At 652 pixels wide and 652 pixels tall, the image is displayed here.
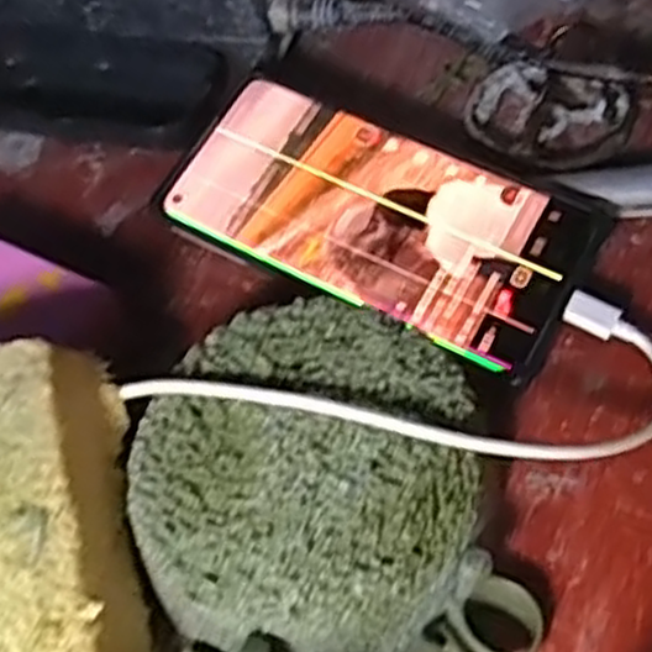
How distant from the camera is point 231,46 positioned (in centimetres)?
41.1

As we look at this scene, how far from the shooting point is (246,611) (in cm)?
26.6

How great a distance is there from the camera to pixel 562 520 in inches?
11.99

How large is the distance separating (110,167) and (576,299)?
0.680ft

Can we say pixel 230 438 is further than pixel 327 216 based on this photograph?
No

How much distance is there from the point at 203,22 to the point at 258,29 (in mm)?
25

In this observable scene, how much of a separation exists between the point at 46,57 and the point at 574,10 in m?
0.24

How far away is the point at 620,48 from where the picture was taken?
409mm

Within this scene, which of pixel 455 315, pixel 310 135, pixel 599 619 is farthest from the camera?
pixel 310 135

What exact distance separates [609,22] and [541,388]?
0.650 feet

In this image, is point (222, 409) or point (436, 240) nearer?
point (222, 409)

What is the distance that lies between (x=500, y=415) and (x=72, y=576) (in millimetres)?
144

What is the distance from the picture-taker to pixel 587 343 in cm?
33.2

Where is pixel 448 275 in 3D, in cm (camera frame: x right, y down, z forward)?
(4.5, -1.8, 34.1)

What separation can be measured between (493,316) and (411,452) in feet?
0.25

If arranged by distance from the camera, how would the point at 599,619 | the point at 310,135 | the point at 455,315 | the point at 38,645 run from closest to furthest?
the point at 38,645
the point at 599,619
the point at 455,315
the point at 310,135

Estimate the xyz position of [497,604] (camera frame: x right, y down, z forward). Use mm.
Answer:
(51, 82, 288)

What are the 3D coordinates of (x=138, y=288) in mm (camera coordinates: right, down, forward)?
(-70, -15, 374)

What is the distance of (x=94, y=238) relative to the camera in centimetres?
39.5

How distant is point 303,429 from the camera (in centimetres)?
28.4

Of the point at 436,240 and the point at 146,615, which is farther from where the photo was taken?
the point at 436,240

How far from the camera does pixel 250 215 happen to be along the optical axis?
14.45 inches

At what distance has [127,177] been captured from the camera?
16.14 inches
